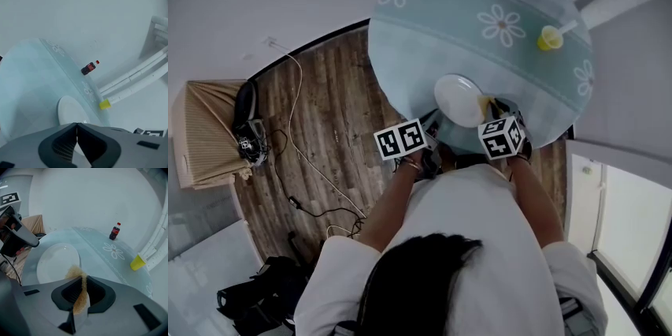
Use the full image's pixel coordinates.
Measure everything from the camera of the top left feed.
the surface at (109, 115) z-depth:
59 cm.
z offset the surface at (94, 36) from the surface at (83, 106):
41 cm.
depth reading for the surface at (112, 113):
80 cm.
